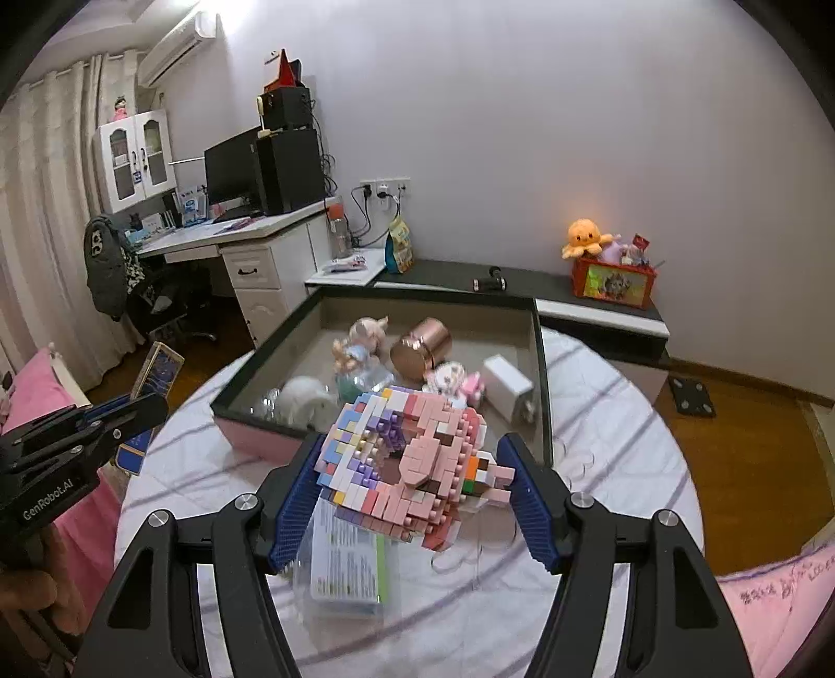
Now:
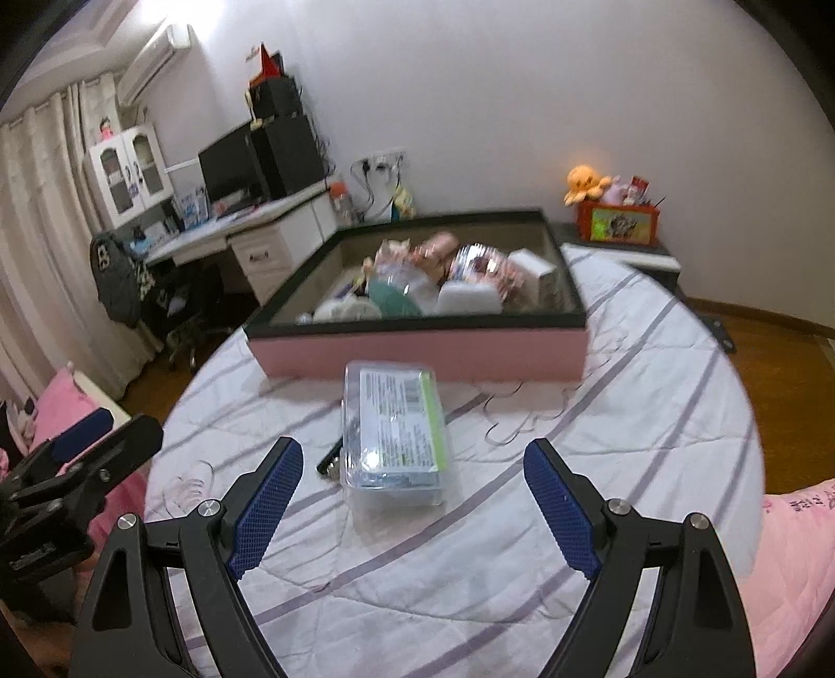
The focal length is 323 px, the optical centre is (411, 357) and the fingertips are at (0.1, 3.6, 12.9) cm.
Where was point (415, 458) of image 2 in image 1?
[359, 590]
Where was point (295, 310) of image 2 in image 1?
[263, 383]
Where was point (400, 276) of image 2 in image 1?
[366, 376]
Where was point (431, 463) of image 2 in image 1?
[373, 594]
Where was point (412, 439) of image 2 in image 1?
[358, 572]
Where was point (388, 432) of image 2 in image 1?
[337, 564]
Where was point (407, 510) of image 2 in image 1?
[350, 620]
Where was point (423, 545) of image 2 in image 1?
[362, 650]
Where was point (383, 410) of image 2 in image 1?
[335, 539]
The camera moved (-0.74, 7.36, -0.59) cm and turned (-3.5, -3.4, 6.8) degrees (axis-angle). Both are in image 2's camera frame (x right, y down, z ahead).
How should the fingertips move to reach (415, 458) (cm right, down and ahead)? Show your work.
Match in image 1: (359, 590)
Lens distortion: too large to triangulate
Depth ≈ 16.3 cm
Right of the camera ≈ 0.2 cm
Down from the camera ≈ 5.3 cm
From the fingertips = (right, down, depth) - fingertips = (0.2, 5.3, 16.3) - (0.1, 3.6, 12.9) = (0.1, 1.7, 3.4) cm
Between the fingers? no
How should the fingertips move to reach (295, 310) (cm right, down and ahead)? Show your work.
Match in image 1: (263, 383)
Lens distortion: too large to triangulate
Depth ≈ 33.7 cm
Right of the camera ≈ -12.7 cm
Down from the camera ≈ -5.2 cm
From the fingertips = (right, down, depth) - fingertips = (-12.7, -5.2, 33.7) - (0.1, 3.6, 12.9) = (-12.8, -8.8, 20.8) cm
Between the fingers? no
